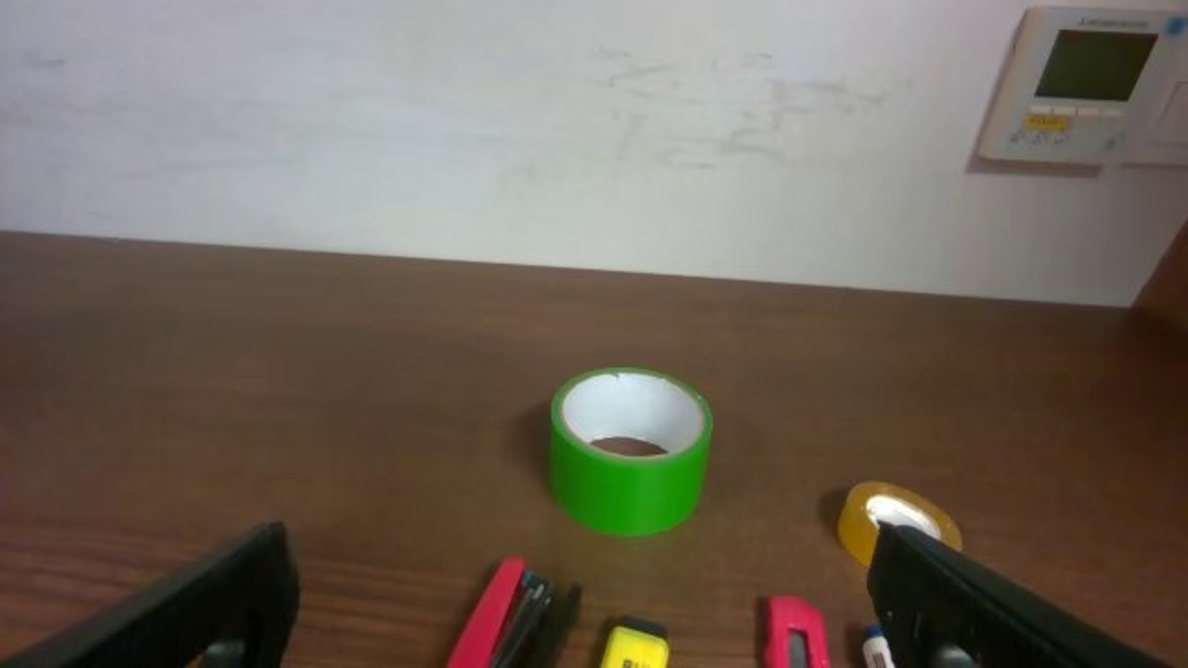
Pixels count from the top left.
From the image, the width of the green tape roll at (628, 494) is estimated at 0.080 metres.
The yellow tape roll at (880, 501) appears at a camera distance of 0.325 metres.
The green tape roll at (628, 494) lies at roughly 0.303 metres from the camera.
